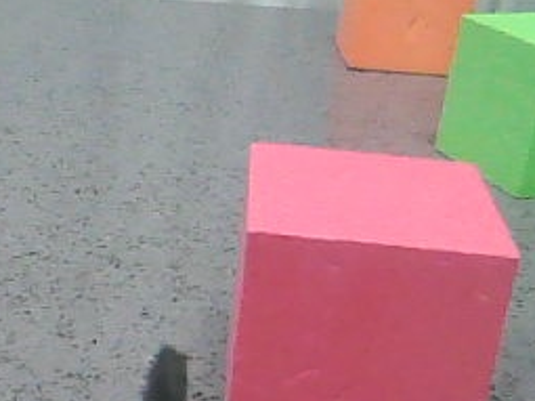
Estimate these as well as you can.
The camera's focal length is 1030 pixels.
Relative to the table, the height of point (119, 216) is 0 centimeters.
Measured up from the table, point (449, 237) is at 6 centimeters.
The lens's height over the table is 15 centimeters.
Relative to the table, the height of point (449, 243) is 6 centimeters.
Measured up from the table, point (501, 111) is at 3 centimeters.
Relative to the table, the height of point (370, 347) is 3 centimeters.
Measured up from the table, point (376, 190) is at 6 centimeters.
